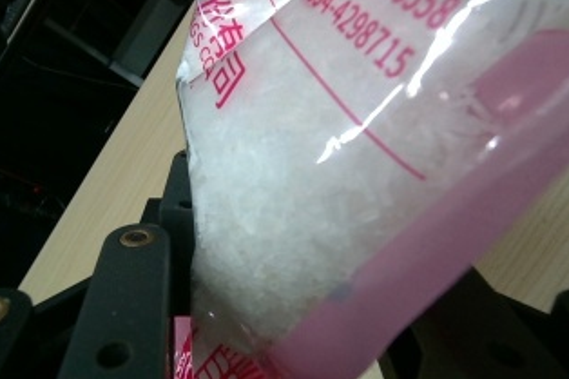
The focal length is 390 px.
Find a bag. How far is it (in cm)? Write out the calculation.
Location: (354, 144)
Endpoints: (191, 179), (551, 179)
Size in pixels = 551 - 191 = 360 px
Actual size: about 6.2 cm
Distance from the camera = focal length * actual size / size in pixels = 390 * 6.2 / 360 = 6.7 cm
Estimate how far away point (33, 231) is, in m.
1.399
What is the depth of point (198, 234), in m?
0.082
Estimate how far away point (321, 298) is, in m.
0.063
